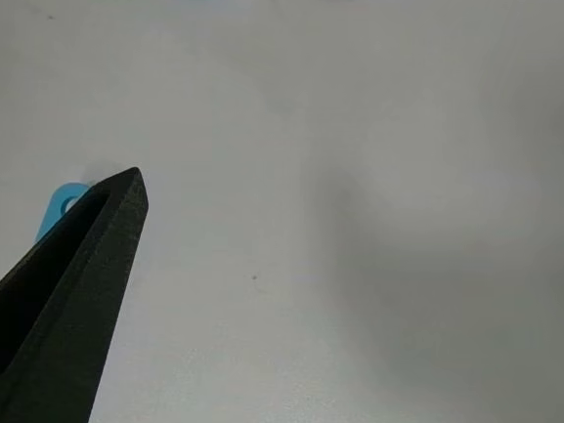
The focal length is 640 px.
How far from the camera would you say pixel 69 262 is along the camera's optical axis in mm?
103

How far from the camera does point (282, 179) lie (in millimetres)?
239

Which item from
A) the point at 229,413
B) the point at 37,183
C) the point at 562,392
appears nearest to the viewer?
the point at 562,392

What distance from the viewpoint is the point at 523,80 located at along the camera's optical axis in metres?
0.226

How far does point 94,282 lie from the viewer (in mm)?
105

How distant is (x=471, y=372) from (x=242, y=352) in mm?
80

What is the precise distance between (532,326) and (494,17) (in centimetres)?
11.5

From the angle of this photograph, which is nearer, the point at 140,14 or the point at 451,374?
the point at 451,374

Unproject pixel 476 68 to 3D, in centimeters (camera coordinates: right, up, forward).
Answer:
(7.3, 5.3, 23.1)

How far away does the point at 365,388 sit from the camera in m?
0.217

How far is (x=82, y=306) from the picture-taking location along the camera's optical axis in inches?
3.96

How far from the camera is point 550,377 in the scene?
0.672 ft

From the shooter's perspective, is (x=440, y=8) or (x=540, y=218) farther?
(x=440, y=8)

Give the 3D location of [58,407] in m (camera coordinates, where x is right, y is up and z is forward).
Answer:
(-0.031, -0.027, 0.091)

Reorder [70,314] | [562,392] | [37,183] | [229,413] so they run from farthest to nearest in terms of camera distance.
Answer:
[37,183]
[229,413]
[562,392]
[70,314]

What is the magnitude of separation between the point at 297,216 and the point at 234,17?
86 millimetres

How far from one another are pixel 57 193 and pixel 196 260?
0.057 metres

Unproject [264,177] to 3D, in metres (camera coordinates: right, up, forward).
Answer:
(-0.006, 0.013, 0.241)

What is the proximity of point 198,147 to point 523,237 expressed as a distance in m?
0.125

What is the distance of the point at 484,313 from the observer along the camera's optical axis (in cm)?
21.4

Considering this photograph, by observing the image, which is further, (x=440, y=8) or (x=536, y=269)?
(x=440, y=8)

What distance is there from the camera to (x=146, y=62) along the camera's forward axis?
0.261 m

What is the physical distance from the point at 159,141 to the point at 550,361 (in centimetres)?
16.4
